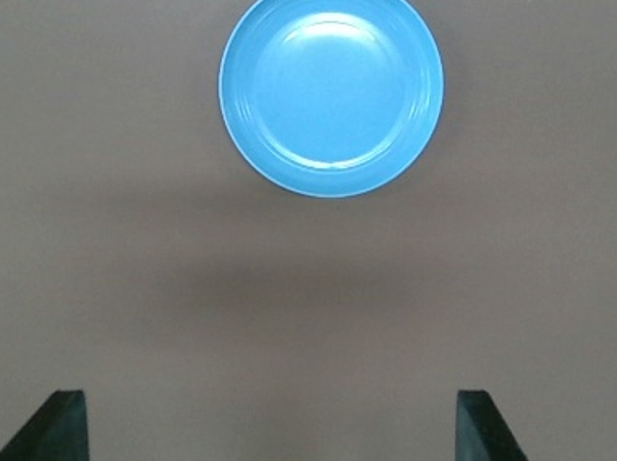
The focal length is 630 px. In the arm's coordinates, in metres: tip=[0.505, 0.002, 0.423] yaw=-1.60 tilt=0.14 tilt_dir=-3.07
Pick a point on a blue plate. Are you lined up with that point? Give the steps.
Blue plate: at (331, 80)
Spot straight below the gripper: (294, 130)
Offset right in the image ≈ 0.034 m
Offset up in the image ≈ 0.045 m
Image right, in the arm's axes = (cos(yaw), sin(yaw)) = (cos(-1.60), sin(-1.60)) = (-0.029, -1.000)
Image up, in the arm's axes = (-sin(yaw), cos(yaw)) = (1.000, -0.029)
Move = offset right · image right + offset up · image up = 0.034 · (-0.029, -1.000) + 0.045 · (1.000, -0.029) = (0.044, -0.035) m
Goal = tip + move = (0.505, 0.002) + (0.044, -0.035) = (0.549, -0.033) m
Distance to move = √(0.044² + (-0.035)²) = 0.056 m
Lined up (within 0.02 m)? 0.056 ≥ 0.02, so no
